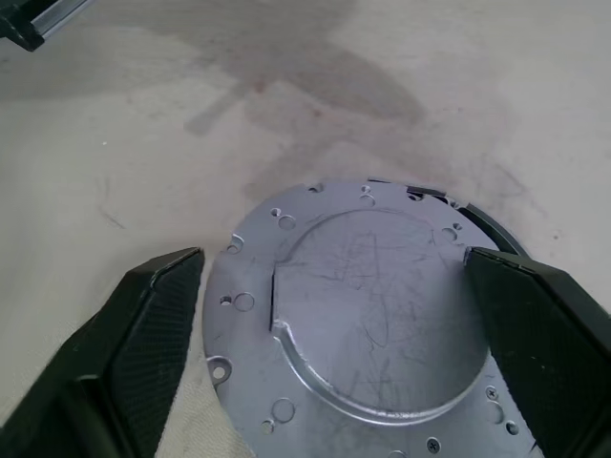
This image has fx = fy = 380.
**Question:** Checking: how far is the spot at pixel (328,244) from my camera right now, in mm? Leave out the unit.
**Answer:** 104

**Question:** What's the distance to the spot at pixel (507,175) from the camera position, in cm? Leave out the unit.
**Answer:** 15.7

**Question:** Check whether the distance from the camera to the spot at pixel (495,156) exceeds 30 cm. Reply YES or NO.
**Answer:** NO

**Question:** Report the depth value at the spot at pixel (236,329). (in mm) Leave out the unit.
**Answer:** 92

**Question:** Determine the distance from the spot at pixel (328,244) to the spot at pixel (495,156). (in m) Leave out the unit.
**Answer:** 0.102

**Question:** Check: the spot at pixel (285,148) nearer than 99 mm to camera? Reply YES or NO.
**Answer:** NO

